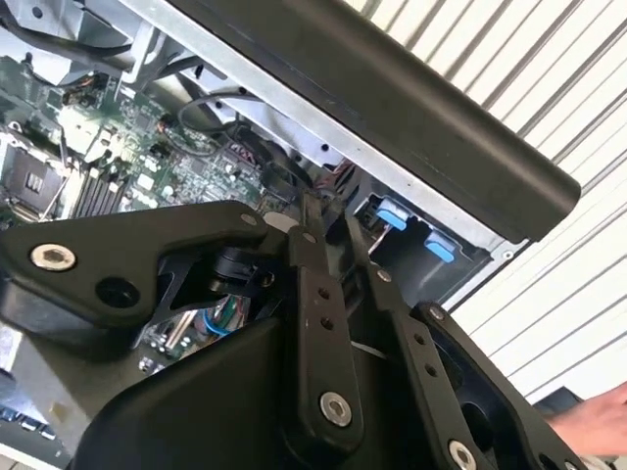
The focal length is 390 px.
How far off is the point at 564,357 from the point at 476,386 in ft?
1.321

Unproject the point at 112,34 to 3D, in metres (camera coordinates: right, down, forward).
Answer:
(-0.131, -0.130, 0.251)

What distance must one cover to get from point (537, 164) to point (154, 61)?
0.191 metres

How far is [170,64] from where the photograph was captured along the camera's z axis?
21.9cm

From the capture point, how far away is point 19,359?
0.066 metres

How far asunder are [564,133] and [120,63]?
32.1 centimetres

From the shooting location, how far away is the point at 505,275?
1.231 feet

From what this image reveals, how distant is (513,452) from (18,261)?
0.336 feet

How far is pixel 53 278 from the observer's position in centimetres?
6.4

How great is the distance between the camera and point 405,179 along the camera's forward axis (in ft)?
0.579

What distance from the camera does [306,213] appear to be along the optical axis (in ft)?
0.460

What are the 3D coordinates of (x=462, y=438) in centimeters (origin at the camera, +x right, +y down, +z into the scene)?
(2.8, 3.8, 7.0)

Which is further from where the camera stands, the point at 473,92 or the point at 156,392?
the point at 473,92

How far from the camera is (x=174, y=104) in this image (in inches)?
13.40

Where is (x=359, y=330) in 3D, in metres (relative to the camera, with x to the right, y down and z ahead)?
(0.014, 0.028, 0.112)

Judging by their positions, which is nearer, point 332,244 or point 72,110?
point 332,244

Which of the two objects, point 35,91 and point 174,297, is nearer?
point 174,297

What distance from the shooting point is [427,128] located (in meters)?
0.165

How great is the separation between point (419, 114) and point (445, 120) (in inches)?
0.45

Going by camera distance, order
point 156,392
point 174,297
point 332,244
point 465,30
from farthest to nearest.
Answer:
point 465,30, point 332,244, point 174,297, point 156,392

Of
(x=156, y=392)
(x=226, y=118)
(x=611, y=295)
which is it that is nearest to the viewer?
(x=156, y=392)

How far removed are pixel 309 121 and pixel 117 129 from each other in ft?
0.836

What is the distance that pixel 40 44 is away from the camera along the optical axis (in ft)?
0.676
